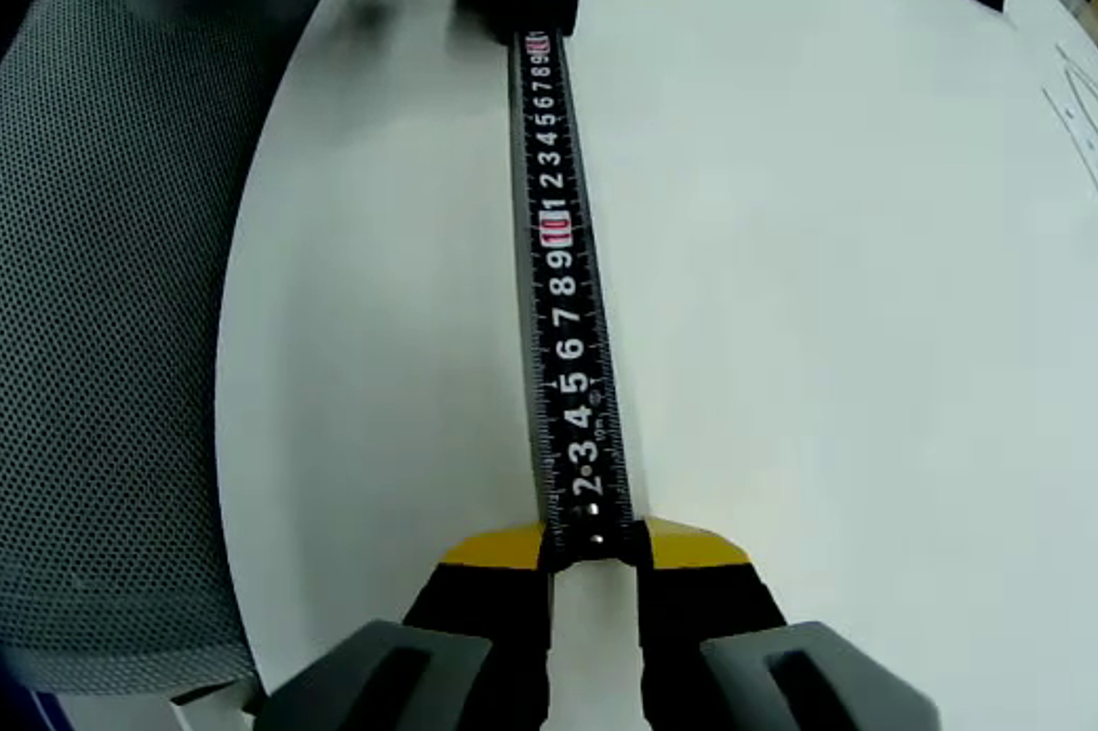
Is the black tape measure small enough across to fit a 1.1 cm opening? (yes/no) No.
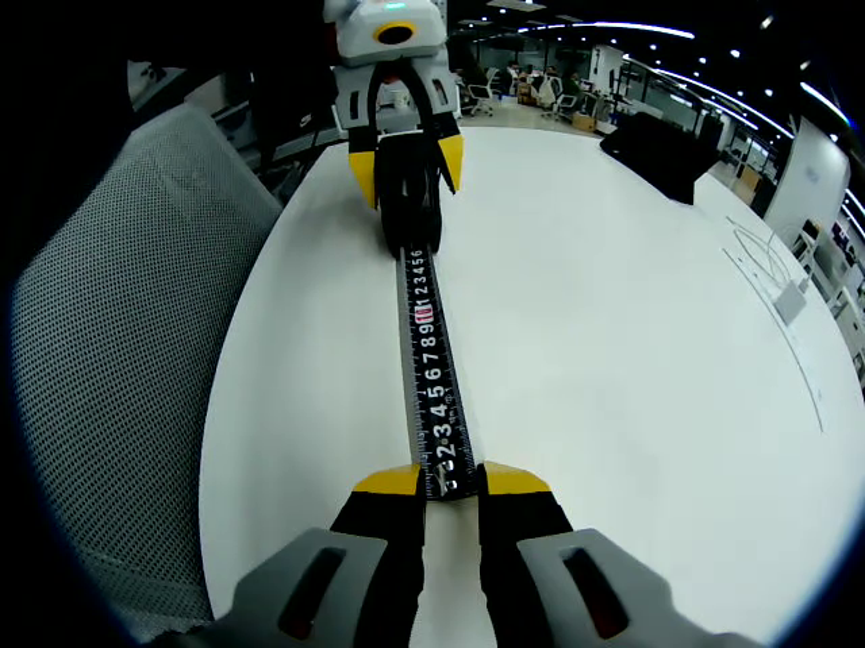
Is the tape measure small enough across to fit a 1 cm opening? (yes/no) No.
